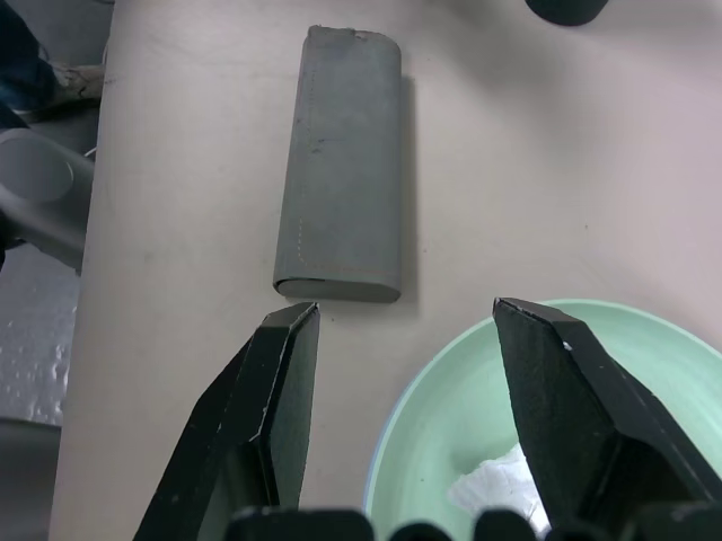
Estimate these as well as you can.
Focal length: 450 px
### farther from camera: the white tissue at 493,486 than the spot at 645,400?
yes

### Let me know the depth of the spot at 704,329. In inches, please.
9.1 inches

### Along the optical axis, what's the offset from the spot at 373,97 to the spot at 571,132 in inches?
1.4 inches

